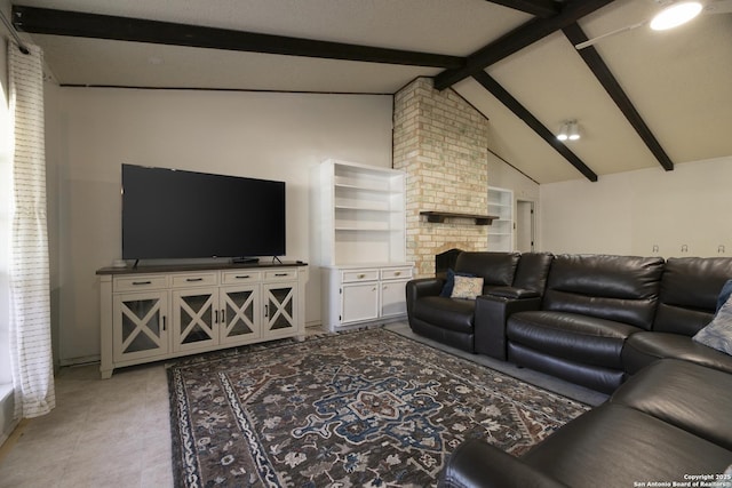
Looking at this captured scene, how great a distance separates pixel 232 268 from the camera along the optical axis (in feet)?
10.2

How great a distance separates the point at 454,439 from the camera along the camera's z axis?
1735 millimetres

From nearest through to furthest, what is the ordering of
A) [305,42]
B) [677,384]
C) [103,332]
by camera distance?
[677,384], [103,332], [305,42]

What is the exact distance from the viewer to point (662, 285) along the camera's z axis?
2492mm

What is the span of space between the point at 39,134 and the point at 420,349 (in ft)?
10.6

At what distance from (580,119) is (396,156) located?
2.69 m

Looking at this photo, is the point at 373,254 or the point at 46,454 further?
the point at 373,254

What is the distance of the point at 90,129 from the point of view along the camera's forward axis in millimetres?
2949

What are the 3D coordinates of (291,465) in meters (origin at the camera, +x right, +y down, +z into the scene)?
(-0.35, 1.04, 1.55)

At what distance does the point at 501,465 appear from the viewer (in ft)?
2.41

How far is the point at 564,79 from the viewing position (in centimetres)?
407

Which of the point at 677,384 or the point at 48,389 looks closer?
the point at 677,384

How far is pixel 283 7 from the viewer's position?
249cm

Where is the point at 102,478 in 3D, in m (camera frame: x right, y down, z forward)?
(-1.19, 1.06, 1.49)

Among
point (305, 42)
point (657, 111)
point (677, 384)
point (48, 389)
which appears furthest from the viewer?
point (657, 111)

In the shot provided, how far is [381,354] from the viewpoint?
3.02m

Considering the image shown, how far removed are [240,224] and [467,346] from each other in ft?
8.19

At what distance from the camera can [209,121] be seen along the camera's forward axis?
349cm

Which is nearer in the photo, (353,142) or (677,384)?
(677,384)

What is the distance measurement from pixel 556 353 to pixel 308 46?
3298 millimetres

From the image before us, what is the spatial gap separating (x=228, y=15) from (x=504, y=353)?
11.3 ft

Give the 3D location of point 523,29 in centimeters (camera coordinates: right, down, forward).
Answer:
(165, -225, 345)

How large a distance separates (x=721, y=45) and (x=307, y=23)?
4.00m
